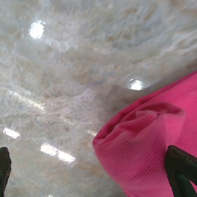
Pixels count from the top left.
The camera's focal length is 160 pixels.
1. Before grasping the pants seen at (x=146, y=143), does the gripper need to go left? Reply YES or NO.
NO.
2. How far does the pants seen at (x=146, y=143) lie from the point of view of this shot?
100 mm.
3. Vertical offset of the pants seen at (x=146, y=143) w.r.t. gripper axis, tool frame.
Up by 3 mm.
